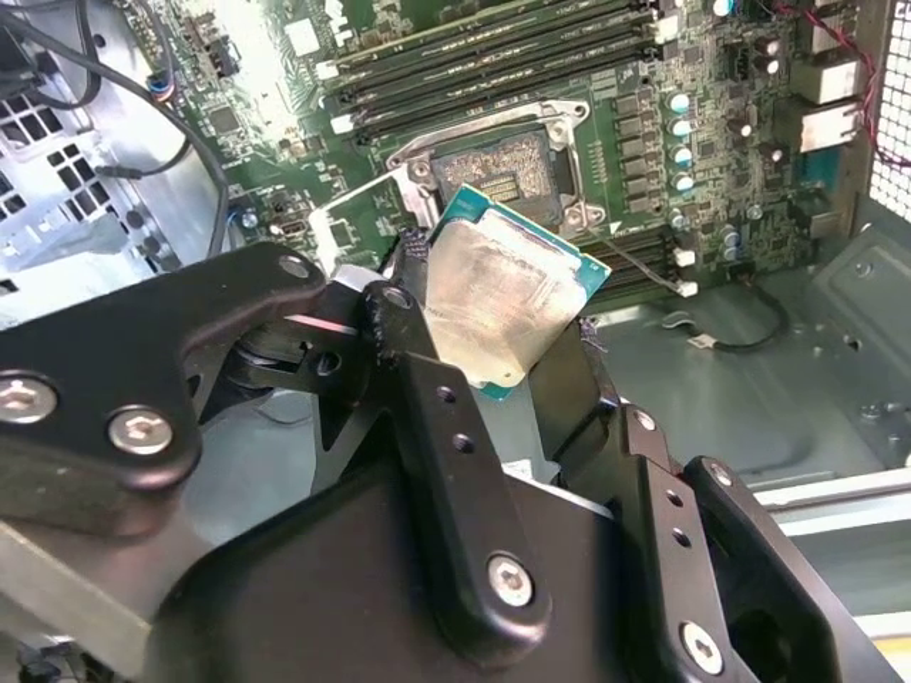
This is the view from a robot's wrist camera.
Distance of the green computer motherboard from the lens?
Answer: Depth: 27.6 cm.
